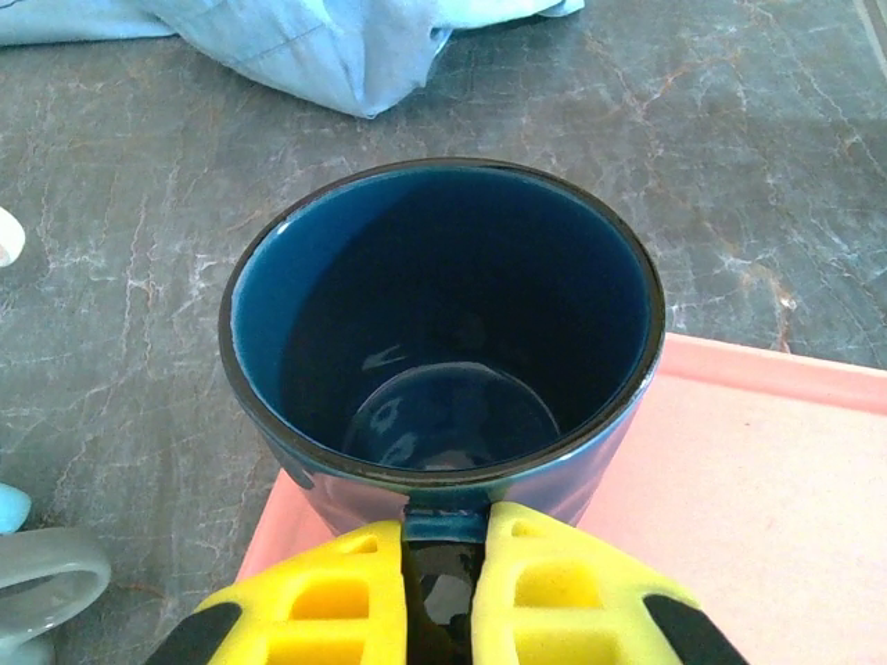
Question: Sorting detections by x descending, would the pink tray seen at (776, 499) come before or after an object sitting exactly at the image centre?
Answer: before

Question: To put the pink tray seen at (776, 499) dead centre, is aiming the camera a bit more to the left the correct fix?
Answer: no

